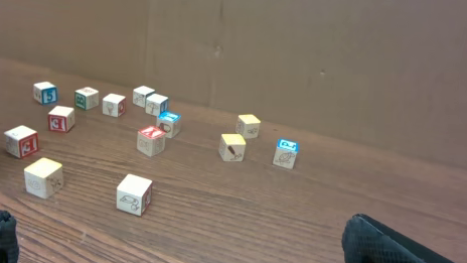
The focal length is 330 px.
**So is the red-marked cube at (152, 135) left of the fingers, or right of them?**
left

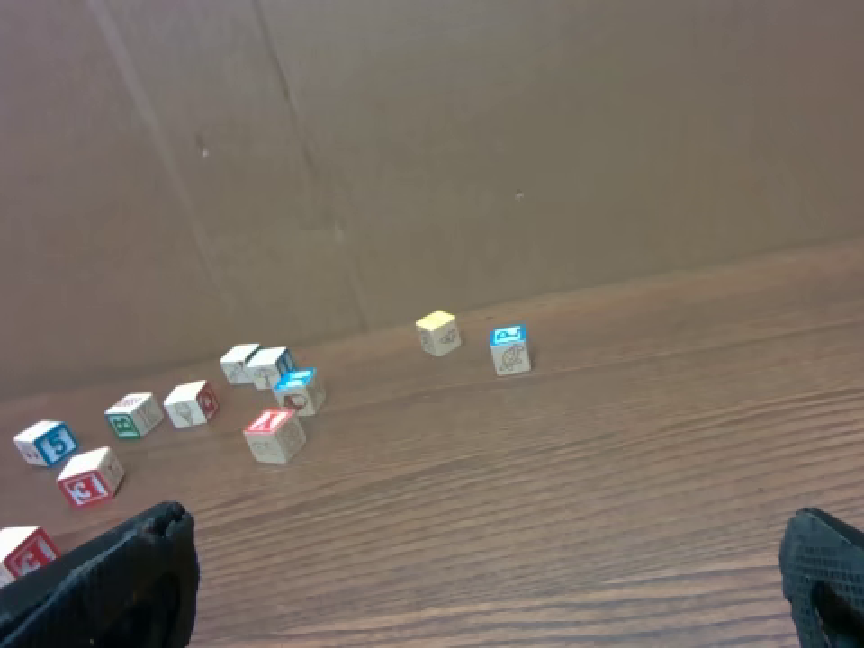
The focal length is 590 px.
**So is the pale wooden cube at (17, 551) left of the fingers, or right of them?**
left

